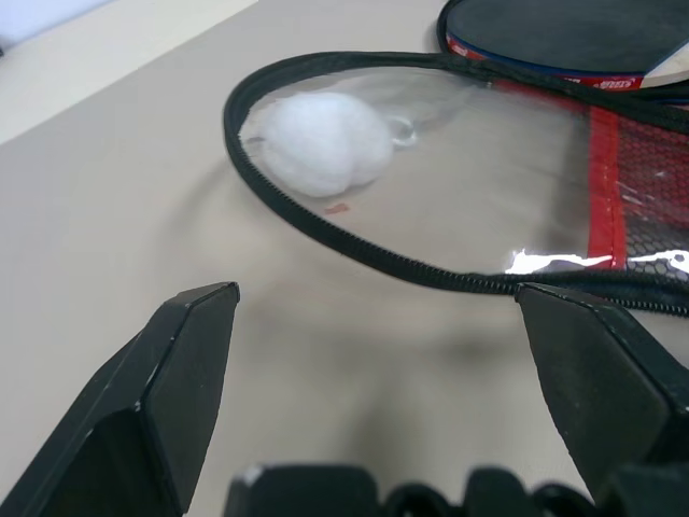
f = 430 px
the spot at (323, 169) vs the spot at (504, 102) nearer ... spot at (323, 169)
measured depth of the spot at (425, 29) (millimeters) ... 329
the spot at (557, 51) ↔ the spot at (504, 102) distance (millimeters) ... 42
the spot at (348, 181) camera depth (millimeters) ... 199
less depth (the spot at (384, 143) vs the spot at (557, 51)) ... spot at (384, 143)
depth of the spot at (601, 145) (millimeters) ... 188
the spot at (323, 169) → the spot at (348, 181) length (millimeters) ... 18
